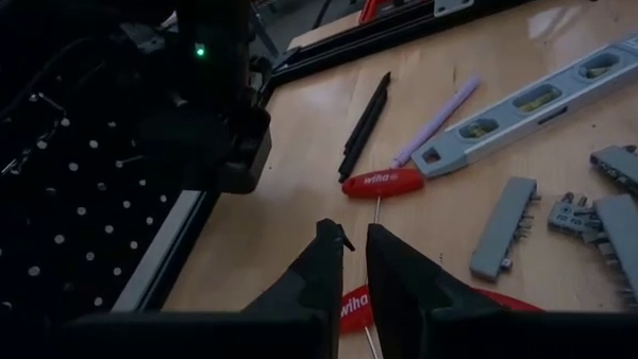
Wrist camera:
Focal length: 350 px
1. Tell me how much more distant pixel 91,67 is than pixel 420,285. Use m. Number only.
0.302
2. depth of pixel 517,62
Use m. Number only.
0.358
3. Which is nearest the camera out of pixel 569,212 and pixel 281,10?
pixel 569,212
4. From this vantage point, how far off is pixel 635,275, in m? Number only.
0.182
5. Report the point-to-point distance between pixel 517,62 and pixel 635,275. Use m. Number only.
0.251
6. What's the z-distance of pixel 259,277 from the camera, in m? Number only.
0.336
